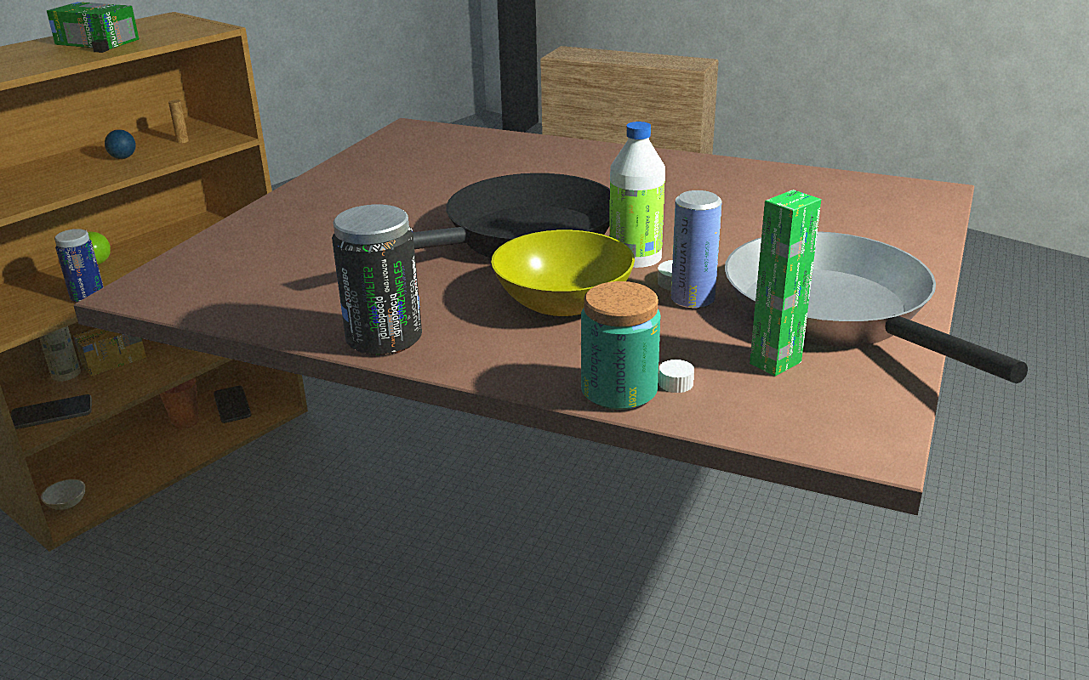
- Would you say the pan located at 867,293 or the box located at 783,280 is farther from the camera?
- the pan
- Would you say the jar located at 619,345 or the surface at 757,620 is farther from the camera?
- the surface at 757,620
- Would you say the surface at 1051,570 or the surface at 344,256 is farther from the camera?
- the surface at 1051,570
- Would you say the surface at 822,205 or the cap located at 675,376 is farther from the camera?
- the surface at 822,205
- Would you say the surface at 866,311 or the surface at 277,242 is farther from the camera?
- the surface at 277,242
